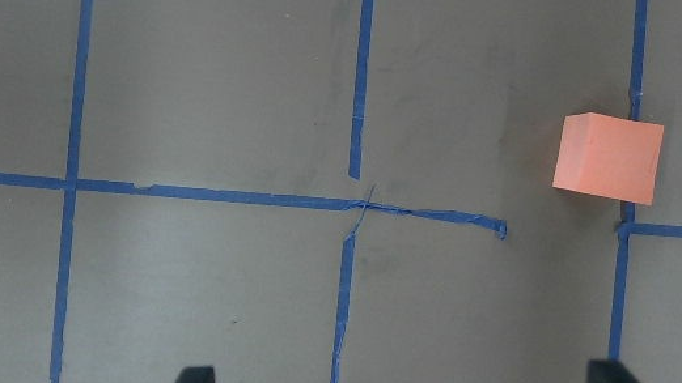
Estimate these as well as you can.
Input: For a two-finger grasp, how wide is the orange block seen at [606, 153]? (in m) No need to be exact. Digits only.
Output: 0.07
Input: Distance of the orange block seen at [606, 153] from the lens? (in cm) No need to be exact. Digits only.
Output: 46
